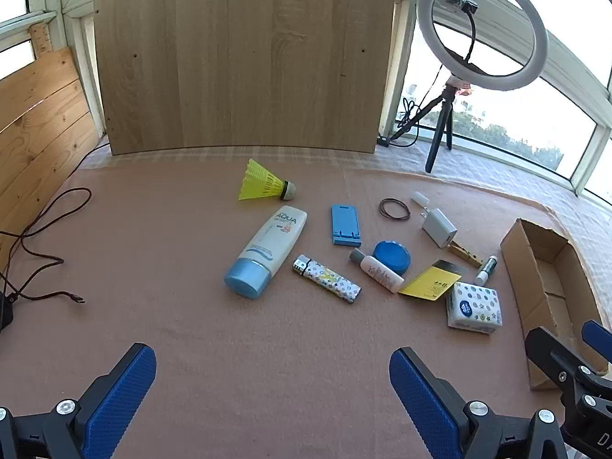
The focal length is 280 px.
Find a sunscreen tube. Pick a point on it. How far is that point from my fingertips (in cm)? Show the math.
Where the fingertips would meet: at (272, 337), depth ≈ 13.1 cm
Sunscreen tube: at (273, 242), depth ≈ 32.0 cm
Ahead = object depth - fingertip depth = 32.0 - 13.1 = 18.9 cm
Right of the fingertips ≈ 0.0 cm
Down from the fingertips ≈ -5.8 cm
Straight-line distance = √(ahead² + right² + down²) = √(18.9² + 0.0² + (-5.8)²) = 19.8 cm
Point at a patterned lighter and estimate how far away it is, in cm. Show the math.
Location: (303, 265)
Edge pixels: (295, 260), (356, 295)
Apparent size = √((356 - 295)² + (295 - 260)²) = 70 px
Physical size ≈ 8.1 cm
Distance = focal length · physical size / apparent size = 280 · 8.1 / 70 = 32.4 cm
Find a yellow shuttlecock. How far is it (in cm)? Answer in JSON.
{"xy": [260, 184], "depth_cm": 38.0}
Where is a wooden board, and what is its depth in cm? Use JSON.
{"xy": [219, 47], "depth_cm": 38.2}
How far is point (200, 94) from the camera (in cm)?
44.2
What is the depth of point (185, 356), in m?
0.26
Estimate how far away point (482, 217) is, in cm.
41.4
